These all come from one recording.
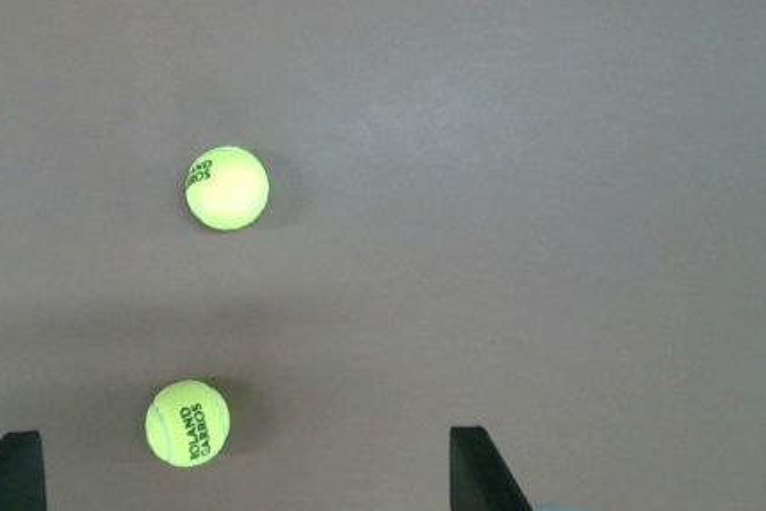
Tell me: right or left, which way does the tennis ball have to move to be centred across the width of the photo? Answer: Right.
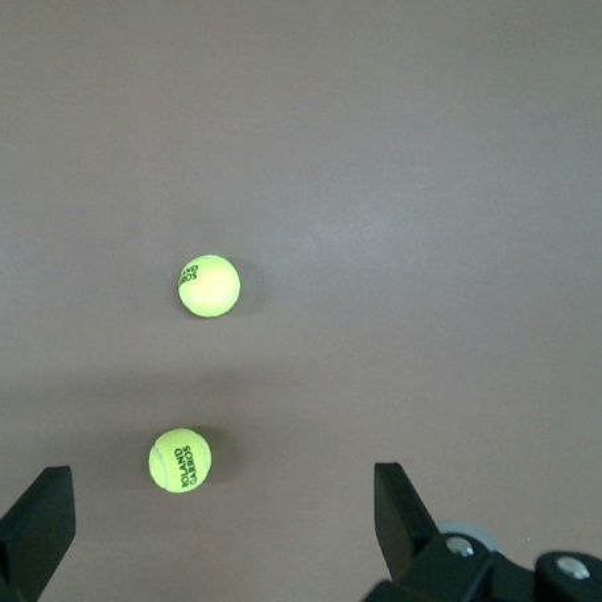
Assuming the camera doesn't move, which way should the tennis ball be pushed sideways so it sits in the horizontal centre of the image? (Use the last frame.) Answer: Right.
